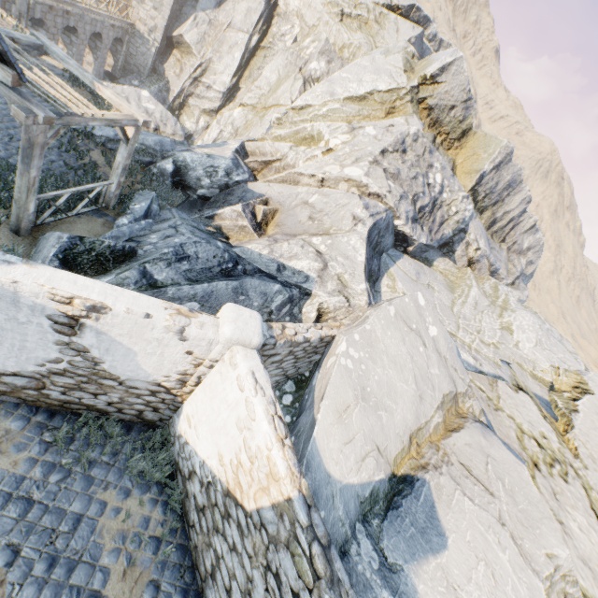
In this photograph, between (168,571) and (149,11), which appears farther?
(149,11)

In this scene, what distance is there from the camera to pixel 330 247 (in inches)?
356

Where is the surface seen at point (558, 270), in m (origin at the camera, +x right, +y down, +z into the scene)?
(44.20, -4.86, 50.97)

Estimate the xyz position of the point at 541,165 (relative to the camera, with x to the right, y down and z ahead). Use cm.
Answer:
(4577, -2513, 5644)

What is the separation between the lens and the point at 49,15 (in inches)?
763

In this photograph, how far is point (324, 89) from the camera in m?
19.8

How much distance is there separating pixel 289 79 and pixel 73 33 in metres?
16.5

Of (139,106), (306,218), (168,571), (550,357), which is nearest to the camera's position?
(168,571)

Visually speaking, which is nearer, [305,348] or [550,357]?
[305,348]

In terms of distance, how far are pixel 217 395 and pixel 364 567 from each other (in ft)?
10.3

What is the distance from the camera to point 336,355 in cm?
608

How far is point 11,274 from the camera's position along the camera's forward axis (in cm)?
346

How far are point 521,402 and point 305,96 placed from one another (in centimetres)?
2091

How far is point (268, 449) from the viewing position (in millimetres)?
3986

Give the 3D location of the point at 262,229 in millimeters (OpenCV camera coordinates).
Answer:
(-1290, -2434, 10453)

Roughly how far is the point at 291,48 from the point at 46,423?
1212 inches

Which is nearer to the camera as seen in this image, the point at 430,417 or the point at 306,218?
the point at 430,417

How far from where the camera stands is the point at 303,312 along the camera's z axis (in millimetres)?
8023

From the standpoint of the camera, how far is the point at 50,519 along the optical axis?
14.4 feet

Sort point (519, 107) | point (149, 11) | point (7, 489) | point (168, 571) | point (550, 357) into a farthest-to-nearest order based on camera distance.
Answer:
point (519, 107) > point (149, 11) > point (550, 357) > point (168, 571) > point (7, 489)

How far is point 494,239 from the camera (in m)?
22.1

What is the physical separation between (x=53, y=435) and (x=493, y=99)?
300 ft

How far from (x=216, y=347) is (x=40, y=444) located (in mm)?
3336
